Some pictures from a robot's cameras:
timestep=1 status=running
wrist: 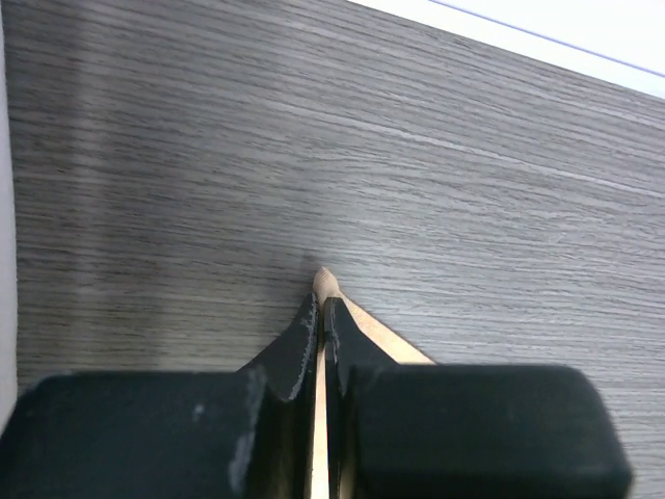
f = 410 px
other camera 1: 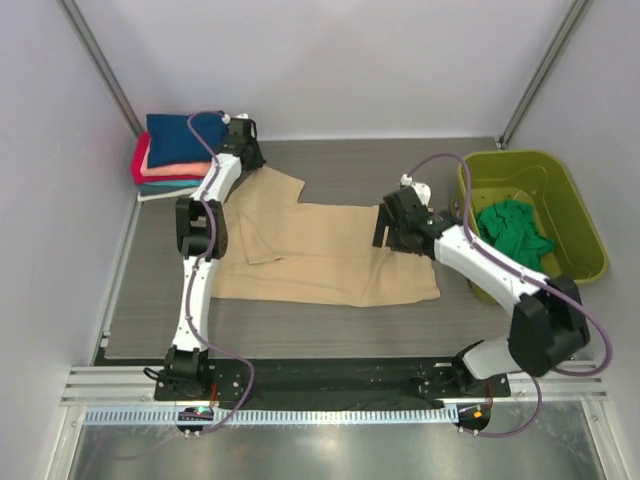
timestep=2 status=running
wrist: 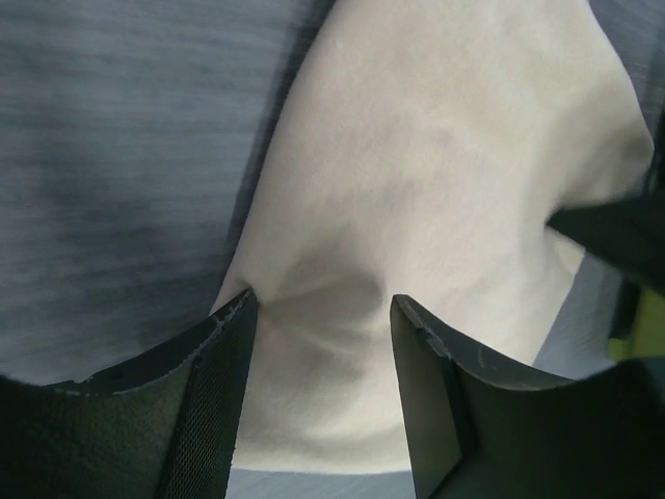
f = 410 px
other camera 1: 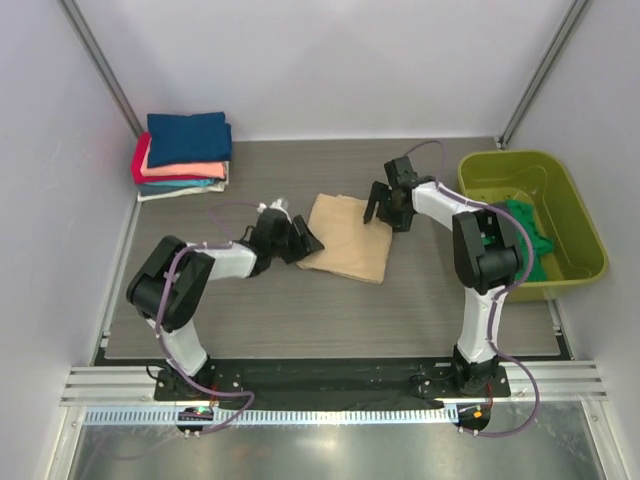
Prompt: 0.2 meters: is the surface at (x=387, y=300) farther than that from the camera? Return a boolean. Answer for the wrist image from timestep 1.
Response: False

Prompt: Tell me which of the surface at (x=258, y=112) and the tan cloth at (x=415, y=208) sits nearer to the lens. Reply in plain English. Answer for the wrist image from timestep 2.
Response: From the camera's viewpoint, the closer of the surface at (x=258, y=112) and the tan cloth at (x=415, y=208) is the surface at (x=258, y=112).

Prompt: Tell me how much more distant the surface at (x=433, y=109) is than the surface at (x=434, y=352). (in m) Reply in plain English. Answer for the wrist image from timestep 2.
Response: Seen from the camera, the surface at (x=433, y=109) lies further off than the surface at (x=434, y=352) by about 0.073 meters.

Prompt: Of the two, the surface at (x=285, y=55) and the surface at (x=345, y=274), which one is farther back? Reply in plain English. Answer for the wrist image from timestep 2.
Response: Of the surface at (x=285, y=55) and the surface at (x=345, y=274), the camera is farther from the surface at (x=345, y=274).

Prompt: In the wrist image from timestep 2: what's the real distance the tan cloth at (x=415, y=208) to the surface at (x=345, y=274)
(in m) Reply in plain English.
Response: The 3D distance between the tan cloth at (x=415, y=208) and the surface at (x=345, y=274) comes to 0.042 meters.

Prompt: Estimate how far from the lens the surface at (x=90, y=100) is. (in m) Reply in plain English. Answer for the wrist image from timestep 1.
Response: In camera coordinates, the surface at (x=90, y=100) has a depth of 0.129 meters.

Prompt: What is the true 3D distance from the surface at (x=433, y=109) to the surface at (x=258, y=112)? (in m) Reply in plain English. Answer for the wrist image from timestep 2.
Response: Straight-line distance, the surface at (x=433, y=109) to the surface at (x=258, y=112): 0.072 meters.

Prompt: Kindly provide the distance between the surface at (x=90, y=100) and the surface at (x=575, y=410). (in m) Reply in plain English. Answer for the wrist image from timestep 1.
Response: A string stretched from the surface at (x=90, y=100) to the surface at (x=575, y=410) would measure 0.150 meters.

